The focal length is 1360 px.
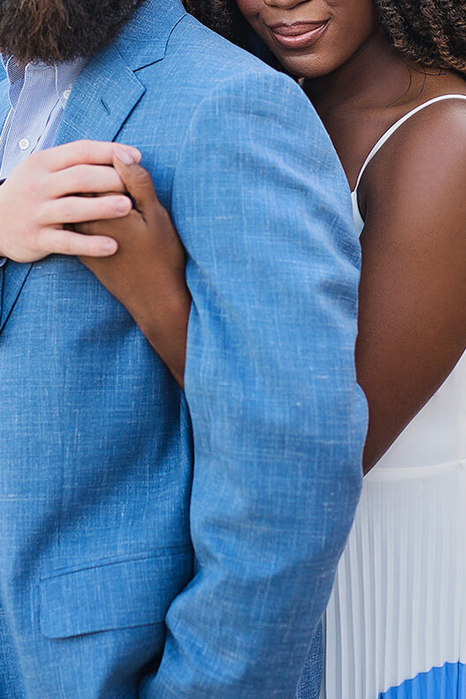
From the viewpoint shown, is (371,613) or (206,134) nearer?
(206,134)

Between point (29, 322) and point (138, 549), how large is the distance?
28 centimetres

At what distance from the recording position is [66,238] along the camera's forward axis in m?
1.47

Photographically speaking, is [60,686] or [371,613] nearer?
[60,686]

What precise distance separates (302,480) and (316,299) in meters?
0.19

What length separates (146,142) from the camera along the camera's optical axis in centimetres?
152

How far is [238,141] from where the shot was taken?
144cm

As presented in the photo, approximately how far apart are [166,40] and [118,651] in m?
0.70

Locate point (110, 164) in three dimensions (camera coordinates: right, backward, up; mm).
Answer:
(-134, -1482, 202)

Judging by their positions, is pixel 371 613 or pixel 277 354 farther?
pixel 371 613

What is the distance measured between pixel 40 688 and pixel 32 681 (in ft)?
0.05

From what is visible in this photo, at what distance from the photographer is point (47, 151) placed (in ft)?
4.95

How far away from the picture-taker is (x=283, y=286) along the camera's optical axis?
1401 mm

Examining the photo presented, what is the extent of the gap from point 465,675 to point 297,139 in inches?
31.5

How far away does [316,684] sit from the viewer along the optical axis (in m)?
1.76

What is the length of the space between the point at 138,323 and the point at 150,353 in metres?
0.05

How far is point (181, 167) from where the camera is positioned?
4.82ft

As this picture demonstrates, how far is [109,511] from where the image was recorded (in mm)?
1553

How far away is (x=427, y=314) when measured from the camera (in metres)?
1.63

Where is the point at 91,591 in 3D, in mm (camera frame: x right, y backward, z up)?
(-158, -1534, -267)

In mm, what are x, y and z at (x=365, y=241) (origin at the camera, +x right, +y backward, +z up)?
(161, -1655, 131)
